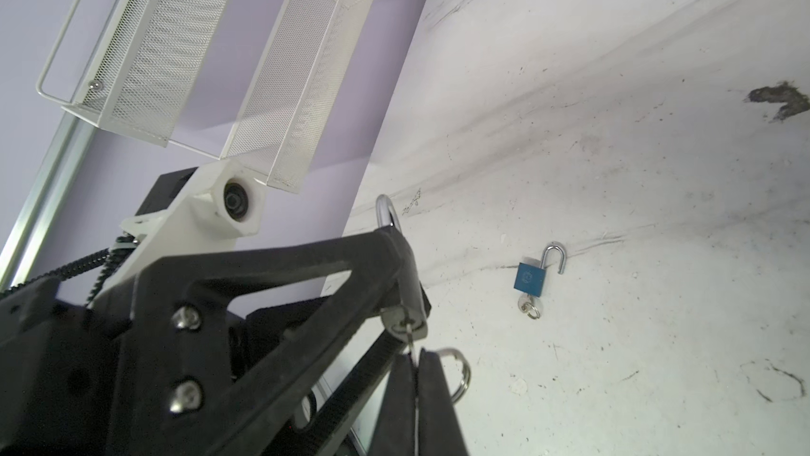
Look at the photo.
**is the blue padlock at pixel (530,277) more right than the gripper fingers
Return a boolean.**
True

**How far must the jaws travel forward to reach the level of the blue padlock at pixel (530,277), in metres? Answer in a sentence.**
In the pointing direction, the distance still to close between the jaws and the blue padlock at pixel (530,277) is 0.17 m.

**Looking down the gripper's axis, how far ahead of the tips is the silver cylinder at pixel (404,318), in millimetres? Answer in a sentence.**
Depth-wise, along the approach, the silver cylinder at pixel (404,318) lies in front of the fingers by 13 mm.

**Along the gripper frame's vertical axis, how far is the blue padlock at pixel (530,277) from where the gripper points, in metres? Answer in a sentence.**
The up/down move of the end effector in its own frame that lines it up with the blue padlock at pixel (530,277) is 0.12 m down.

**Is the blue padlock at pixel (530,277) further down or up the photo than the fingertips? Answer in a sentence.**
In the photo, the blue padlock at pixel (530,277) appears further up.

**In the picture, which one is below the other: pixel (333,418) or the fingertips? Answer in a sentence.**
Pixel (333,418) appears below the fingertips in the picture.

